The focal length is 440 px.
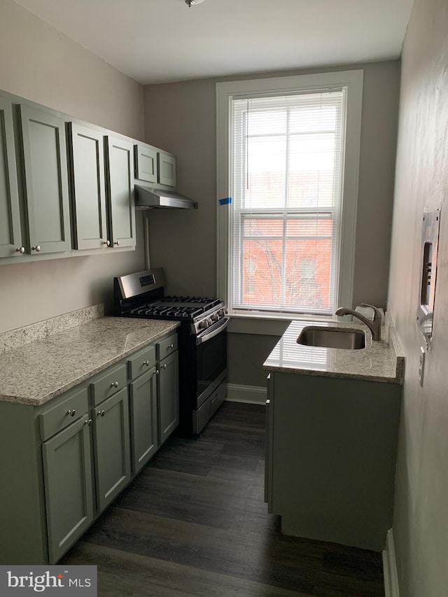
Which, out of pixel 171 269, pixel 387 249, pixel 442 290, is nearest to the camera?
pixel 442 290

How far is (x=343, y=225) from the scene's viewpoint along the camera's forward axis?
3451mm

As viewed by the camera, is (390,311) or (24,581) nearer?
(24,581)

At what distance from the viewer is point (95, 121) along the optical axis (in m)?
3.15

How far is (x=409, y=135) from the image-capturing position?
2.30 meters

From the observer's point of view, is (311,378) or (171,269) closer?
(311,378)

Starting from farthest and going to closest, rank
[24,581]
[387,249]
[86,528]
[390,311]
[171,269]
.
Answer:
[171,269] → [387,249] → [390,311] → [86,528] → [24,581]

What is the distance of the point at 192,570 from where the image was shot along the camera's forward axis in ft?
6.66

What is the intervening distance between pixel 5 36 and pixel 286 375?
2318 millimetres

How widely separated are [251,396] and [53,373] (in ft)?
7.29

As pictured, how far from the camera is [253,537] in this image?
2246 mm

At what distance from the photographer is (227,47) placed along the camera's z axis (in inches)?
118

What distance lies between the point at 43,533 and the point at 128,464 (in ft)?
2.37

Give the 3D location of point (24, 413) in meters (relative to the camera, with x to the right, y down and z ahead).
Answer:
(-0.81, 0.47, 1.77)

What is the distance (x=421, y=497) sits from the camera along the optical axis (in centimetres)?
136

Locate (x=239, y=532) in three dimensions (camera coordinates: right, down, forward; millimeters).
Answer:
(79, 1225, 2279)

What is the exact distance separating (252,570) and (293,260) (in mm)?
2301

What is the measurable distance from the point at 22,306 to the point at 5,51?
1.38m

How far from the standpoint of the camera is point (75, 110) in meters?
2.92

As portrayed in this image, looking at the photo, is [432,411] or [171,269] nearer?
[432,411]

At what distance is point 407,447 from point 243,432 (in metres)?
1.78

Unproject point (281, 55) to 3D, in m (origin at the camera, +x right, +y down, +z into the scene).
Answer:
(0.42, -1.75, 3.14)

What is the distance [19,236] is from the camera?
2.09m
